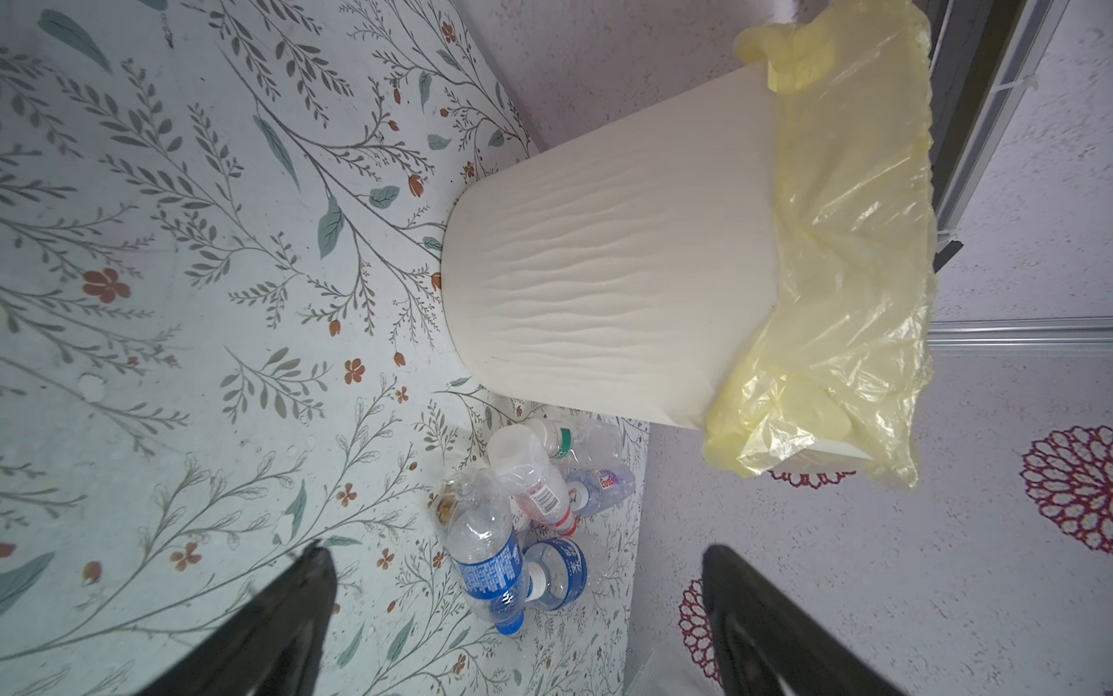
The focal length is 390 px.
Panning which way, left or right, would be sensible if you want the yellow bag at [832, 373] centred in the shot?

Right

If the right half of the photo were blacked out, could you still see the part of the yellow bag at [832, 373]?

No

